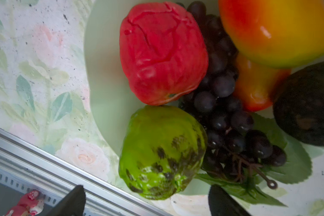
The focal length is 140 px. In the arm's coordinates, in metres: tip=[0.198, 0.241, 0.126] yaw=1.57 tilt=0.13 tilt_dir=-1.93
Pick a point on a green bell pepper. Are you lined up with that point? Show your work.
Green bell pepper: pixel (161, 152)
Going straight down, the gripper lands at: (145, 191)
Offset right in the image ≈ 0.010 m
Offset up in the image ≈ 0.026 m
Image right, in the arm's axes = (cos(yaw), sin(yaw)) = (cos(1.57), sin(1.57)) = (0.001, 1.000)
Image up, in the arm's axes = (-sin(yaw), cos(yaw)) = (-1.000, 0.001)
Move = offset right × image right + offset up × image up = 0.010 × (0.001, 1.000) + 0.026 × (-1.000, 0.001) = (-0.026, 0.010) m
New position = tip + move = (0.198, 0.241) + (-0.026, 0.010) = (0.172, 0.251) m
Length of the move = √((-0.026)² + 0.010²) = 0.028 m
Lined up (within 0.02 m)? 0.028 ≥ 0.02, so no
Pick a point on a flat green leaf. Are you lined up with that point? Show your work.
Flat green leaf: pixel (295, 166)
Going straight down, the gripper lands at: (145, 191)
Offset right in the image ≈ 0.129 m
Offset up in the image ≈ -0.008 m, after correcting for the viewing angle (in raw pixels, the point is above the landing spot)
Image right, in the arm's axes = (cos(yaw), sin(yaw)) = (cos(1.57), sin(1.57)) = (0.001, 1.000)
Image up, in the arm's axes = (-sin(yaw), cos(yaw)) = (-1.000, 0.001)
Move = offset right × image right + offset up × image up = 0.129 × (0.001, 1.000) + (-0.008) × (-1.000, 0.001) = (0.008, 0.129) m
New position = tip + move = (0.198, 0.241) + (0.008, 0.129) = (0.206, 0.370) m
Length of the move = √(0.008² + 0.129²) = 0.129 m
Lined up (within 0.02 m)? 0.129 ≥ 0.02, so no
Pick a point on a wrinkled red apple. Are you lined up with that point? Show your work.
Wrinkled red apple: pixel (161, 51)
Going straight down, the gripper lands at: (145, 191)
Offset right in the image ≈ 0.007 m
Offset up in the image ≈ 0.080 m
Image right, in the arm's axes = (cos(yaw), sin(yaw)) = (cos(1.57), sin(1.57)) = (0.001, 1.000)
Image up, in the arm's axes = (-sin(yaw), cos(yaw)) = (-1.000, 0.001)
Move = offset right × image right + offset up × image up = 0.007 × (0.001, 1.000) + 0.080 × (-1.000, 0.001) = (-0.080, 0.007) m
New position = tip + move = (0.198, 0.241) + (-0.080, 0.007) = (0.118, 0.248) m
Length of the move = √((-0.080)² + 0.007²) = 0.080 m
Lined up (within 0.02 m)? 0.080 ≥ 0.02, so no
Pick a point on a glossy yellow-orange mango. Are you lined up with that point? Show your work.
Glossy yellow-orange mango: pixel (278, 20)
Going straight down, the gripper lands at: (145, 191)
Offset right in the image ≈ 0.070 m
Offset up in the image ≈ 0.095 m
Image right, in the arm's axes = (cos(yaw), sin(yaw)) = (cos(1.57), sin(1.57)) = (0.001, 1.000)
Image up, in the arm's axes = (-sin(yaw), cos(yaw)) = (-1.000, 0.001)
Move = offset right × image right + offset up × image up = 0.070 × (0.001, 1.000) + 0.095 × (-1.000, 0.001) = (-0.095, 0.070) m
New position = tip + move = (0.198, 0.241) + (-0.095, 0.070) = (0.103, 0.311) m
Length of the move = √((-0.095)² + 0.070²) = 0.118 m
Lined up (within 0.02 m)? 0.118 ≥ 0.02, so no
